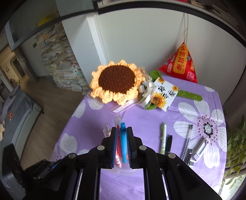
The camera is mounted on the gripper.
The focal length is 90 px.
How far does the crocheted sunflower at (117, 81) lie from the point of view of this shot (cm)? 29.3 centimetres
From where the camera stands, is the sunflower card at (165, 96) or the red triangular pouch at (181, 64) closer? the sunflower card
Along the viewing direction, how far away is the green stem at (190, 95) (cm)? 27.4 centimetres
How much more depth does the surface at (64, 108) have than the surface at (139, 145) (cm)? 100.6 centimetres
